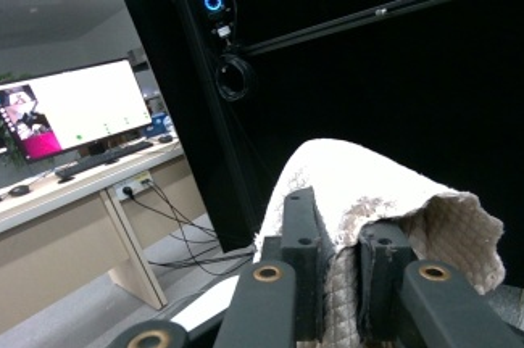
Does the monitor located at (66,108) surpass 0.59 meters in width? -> No
